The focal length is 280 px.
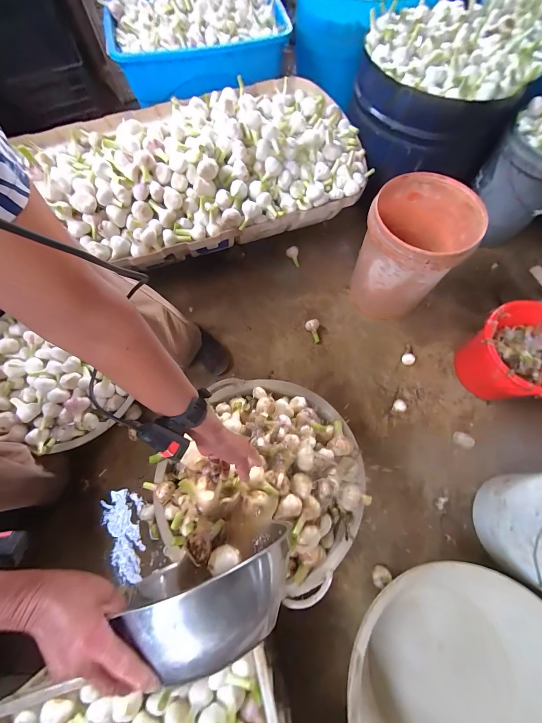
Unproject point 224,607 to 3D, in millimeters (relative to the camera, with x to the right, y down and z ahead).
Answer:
(-54, 290, 335)

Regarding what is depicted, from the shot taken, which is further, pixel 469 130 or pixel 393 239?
pixel 469 130

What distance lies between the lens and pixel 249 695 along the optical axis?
0.539m

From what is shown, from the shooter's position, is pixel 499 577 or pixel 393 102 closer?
pixel 499 577

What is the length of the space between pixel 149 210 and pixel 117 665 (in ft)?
3.375

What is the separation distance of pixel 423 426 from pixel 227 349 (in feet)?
2.395

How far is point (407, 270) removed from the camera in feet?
2.643

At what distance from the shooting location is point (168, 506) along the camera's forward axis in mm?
708

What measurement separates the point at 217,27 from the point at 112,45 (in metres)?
0.421

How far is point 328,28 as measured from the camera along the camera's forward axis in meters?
1.115

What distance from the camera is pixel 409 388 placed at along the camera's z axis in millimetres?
988

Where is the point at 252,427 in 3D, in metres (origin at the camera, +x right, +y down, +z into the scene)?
(-0.046, 0.168, 0.717)

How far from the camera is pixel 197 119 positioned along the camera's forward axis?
40.54 inches

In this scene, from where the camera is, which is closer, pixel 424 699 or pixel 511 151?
pixel 424 699

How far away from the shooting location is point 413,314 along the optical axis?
3.497ft

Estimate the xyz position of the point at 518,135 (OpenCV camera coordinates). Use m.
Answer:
(0.750, -0.684, 0.860)

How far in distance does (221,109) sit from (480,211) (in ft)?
2.886

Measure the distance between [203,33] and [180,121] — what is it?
16.17 inches

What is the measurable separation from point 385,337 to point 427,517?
1.951 feet

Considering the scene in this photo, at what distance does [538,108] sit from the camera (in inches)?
33.69

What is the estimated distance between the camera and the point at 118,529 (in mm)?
868
